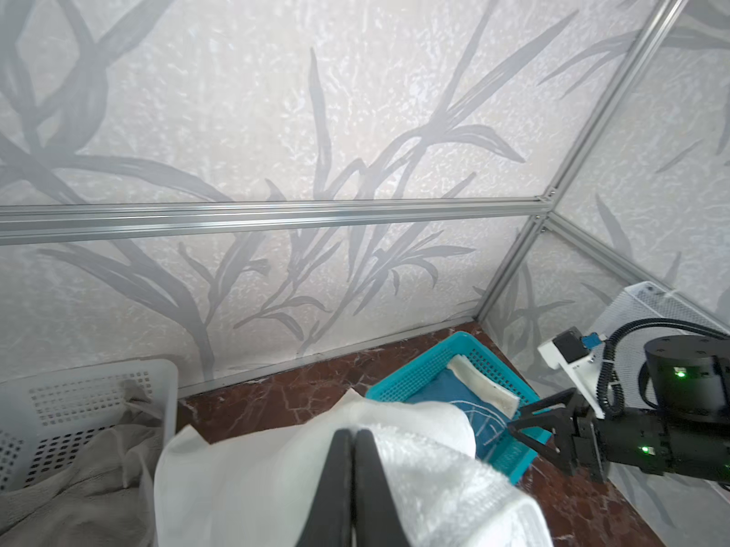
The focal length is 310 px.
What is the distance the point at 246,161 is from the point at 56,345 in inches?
16.07

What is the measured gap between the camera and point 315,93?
1.372 ft

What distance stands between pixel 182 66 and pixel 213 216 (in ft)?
0.580

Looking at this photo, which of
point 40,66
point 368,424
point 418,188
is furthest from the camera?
point 418,188

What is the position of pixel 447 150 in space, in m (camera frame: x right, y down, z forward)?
(0.154, -0.216, 0.579)

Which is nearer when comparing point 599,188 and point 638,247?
point 638,247

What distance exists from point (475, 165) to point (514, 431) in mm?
459

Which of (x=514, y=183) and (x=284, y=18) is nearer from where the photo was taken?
(x=284, y=18)

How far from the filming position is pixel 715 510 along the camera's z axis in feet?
1.988

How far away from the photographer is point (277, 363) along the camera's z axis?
735 millimetres

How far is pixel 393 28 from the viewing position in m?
0.412

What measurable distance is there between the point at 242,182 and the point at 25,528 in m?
0.507

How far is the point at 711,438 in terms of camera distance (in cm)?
30.1

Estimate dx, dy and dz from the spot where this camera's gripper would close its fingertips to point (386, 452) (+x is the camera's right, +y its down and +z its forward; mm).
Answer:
(10, 1, 1)

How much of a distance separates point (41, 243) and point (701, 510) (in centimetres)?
119.3

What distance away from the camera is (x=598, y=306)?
2.431 ft

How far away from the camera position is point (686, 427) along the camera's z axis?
31.4cm

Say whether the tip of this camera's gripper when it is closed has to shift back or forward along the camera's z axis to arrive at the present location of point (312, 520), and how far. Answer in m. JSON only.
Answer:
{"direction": "back", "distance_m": 0.032}

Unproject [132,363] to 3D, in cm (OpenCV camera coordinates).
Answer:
(-41.2, 14.8, 53.0)

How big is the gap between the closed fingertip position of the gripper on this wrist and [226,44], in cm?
41.6

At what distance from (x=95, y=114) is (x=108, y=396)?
17.47 inches

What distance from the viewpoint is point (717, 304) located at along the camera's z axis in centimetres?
57.5

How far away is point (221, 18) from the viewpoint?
329mm

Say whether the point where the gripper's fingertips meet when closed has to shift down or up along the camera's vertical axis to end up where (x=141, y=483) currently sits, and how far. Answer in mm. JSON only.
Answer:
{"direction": "down", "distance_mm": 232}

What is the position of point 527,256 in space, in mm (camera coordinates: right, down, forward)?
(454, -44, 879)

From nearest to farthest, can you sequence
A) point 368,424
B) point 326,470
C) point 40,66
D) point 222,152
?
1. point 326,470
2. point 368,424
3. point 40,66
4. point 222,152

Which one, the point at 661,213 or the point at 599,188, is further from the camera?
the point at 599,188
